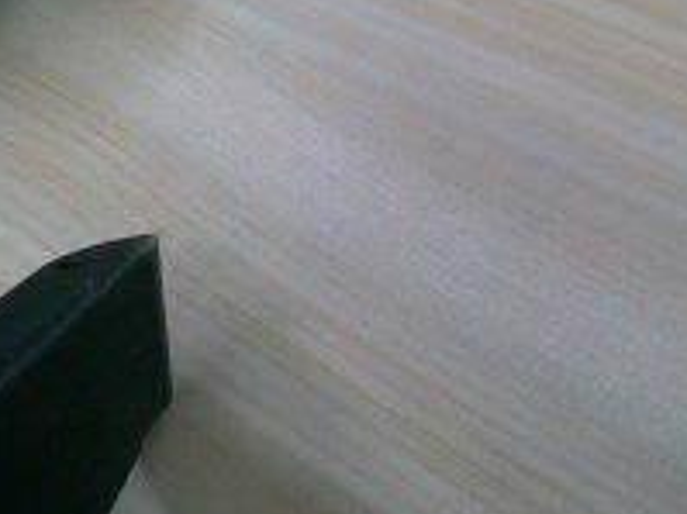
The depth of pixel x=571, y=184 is 0.11 m.
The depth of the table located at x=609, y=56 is 0.12 m.
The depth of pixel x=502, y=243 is 0.11 m.
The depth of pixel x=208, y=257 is 0.11 m.
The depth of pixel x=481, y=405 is 0.10 m.
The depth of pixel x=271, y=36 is 0.13 m.
